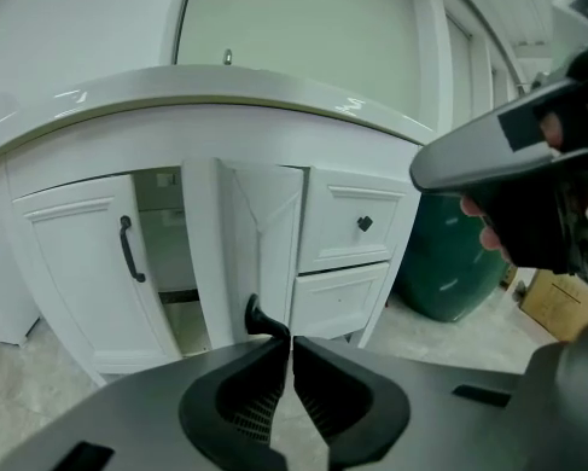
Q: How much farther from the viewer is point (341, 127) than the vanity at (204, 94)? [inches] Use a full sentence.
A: The difference in camera distance, point (341, 127) minus the vanity at (204, 94), is 4.2 in.
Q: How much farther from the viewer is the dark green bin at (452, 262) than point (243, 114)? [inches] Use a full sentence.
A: The difference in camera distance, the dark green bin at (452, 262) minus point (243, 114), is 17.8 in.
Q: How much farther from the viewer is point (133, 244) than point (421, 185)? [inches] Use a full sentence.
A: The difference in camera distance, point (133, 244) minus point (421, 185), is 6.2 in.
